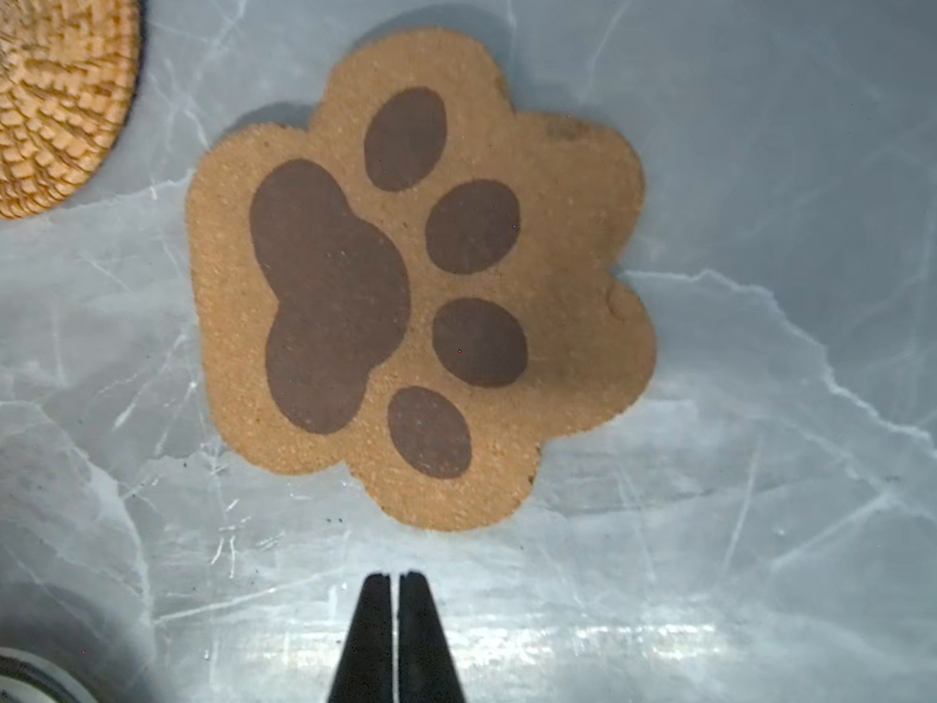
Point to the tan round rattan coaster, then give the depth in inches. (1, 30), 6 inches
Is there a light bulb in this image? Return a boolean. False
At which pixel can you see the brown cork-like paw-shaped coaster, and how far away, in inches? (418, 280), 5 inches
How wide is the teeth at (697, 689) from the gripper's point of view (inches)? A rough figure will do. This photo doesn't show any teeth.
